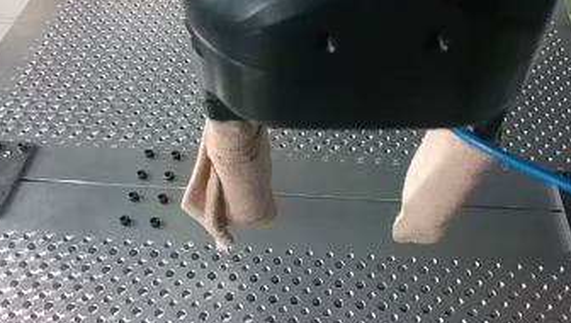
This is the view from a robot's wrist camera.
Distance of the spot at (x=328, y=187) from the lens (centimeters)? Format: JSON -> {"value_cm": 55}
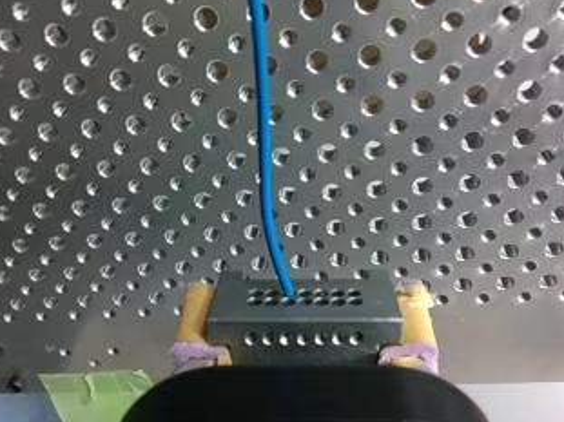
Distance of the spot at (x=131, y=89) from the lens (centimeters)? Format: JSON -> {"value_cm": 23}
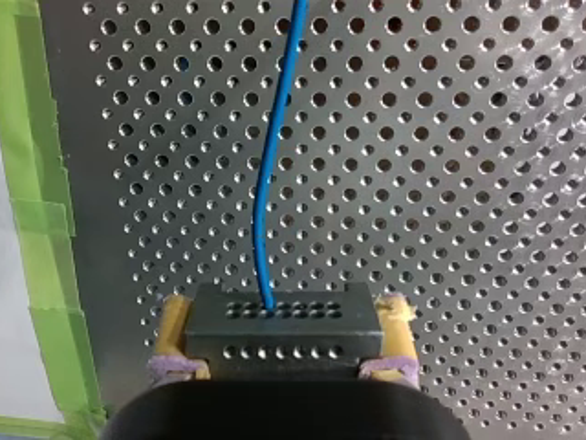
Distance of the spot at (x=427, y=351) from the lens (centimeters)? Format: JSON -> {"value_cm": 41}
